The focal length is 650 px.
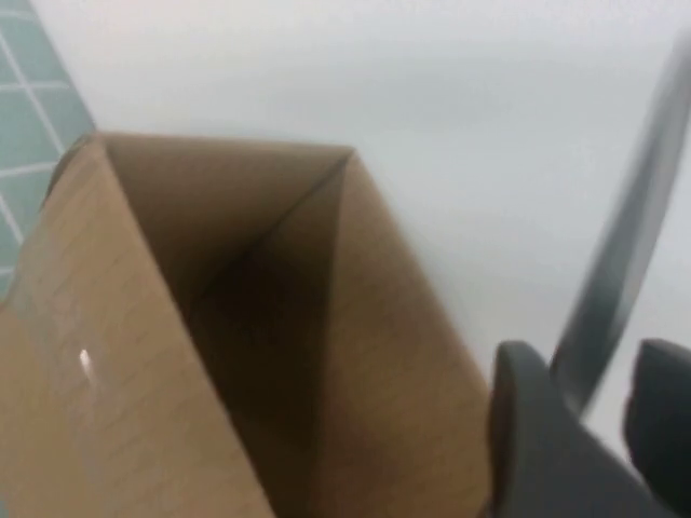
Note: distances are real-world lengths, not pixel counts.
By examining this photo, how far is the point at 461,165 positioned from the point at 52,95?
0.22 metres

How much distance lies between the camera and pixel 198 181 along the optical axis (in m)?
0.22

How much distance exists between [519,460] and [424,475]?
18.1 centimetres

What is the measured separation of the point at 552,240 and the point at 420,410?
0.263ft

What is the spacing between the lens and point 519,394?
0.10 meters

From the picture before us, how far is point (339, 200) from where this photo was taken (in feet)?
0.87

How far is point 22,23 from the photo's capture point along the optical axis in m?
0.34

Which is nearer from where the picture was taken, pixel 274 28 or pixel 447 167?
pixel 447 167

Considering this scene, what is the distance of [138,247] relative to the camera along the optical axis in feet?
0.52

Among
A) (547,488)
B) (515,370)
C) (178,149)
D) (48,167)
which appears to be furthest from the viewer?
(48,167)

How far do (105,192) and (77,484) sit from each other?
0.09 m

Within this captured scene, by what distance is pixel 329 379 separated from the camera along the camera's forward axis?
273 mm

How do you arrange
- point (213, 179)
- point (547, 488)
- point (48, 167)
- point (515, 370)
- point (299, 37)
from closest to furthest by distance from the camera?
1. point (547, 488)
2. point (515, 370)
3. point (213, 179)
4. point (299, 37)
5. point (48, 167)

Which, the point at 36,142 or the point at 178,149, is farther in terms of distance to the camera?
the point at 36,142

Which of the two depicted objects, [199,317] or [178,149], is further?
[199,317]

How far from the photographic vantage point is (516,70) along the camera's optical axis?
226mm

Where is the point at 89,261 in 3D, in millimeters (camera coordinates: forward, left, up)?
(168, 64, 1)

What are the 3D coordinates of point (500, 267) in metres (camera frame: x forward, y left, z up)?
(0.239, -0.060, 0.000)

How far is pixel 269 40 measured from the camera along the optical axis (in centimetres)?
28.0

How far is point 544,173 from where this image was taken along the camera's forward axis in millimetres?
225

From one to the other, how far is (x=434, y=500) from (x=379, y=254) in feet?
0.31

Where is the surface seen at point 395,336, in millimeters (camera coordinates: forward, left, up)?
(253, -23, -27)

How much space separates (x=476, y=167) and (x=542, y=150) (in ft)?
0.08
